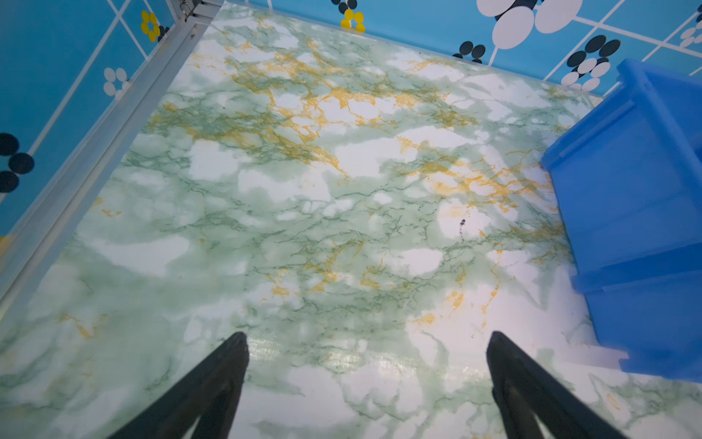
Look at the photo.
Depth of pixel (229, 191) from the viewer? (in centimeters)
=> 21.7cm
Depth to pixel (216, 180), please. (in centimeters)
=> 21.9cm
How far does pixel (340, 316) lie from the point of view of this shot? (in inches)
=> 7.5in
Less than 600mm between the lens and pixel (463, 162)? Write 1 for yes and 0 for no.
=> 1
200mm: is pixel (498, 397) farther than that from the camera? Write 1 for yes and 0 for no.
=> 0
